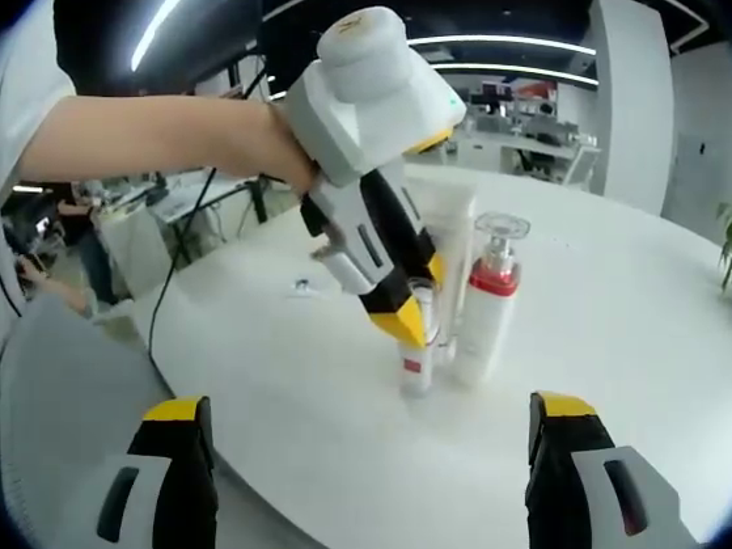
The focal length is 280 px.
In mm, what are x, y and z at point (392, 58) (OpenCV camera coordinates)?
(10, -87, 87)

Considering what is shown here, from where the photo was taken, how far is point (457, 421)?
220mm

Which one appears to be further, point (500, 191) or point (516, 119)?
point (516, 119)

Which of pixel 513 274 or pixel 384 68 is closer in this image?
pixel 384 68

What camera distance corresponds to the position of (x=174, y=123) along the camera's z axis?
10.8 cm

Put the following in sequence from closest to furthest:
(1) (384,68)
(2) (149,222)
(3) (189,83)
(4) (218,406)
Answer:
(1) (384,68) < (4) (218,406) < (3) (189,83) < (2) (149,222)

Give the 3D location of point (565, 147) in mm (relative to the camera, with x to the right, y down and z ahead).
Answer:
(2137, -1378, 2191)

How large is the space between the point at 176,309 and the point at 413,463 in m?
0.446

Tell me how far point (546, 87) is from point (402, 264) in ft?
17.556

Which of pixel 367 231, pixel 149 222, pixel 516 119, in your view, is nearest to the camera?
pixel 367 231

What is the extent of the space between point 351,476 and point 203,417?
6.44 inches

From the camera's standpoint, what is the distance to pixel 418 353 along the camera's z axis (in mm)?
211

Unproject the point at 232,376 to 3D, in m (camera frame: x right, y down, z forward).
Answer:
(-0.158, 0.121, 0.286)

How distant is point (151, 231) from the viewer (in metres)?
1.404

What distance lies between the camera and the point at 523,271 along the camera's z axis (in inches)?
15.95

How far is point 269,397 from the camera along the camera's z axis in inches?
10.28

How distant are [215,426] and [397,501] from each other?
0.194 metres

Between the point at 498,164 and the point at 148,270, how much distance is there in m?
2.812

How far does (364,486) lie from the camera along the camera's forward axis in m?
0.178

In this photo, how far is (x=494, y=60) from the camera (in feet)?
11.152

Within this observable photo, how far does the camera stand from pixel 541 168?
2.568 m

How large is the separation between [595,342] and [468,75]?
526.2 cm

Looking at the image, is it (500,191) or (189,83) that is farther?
(500,191)
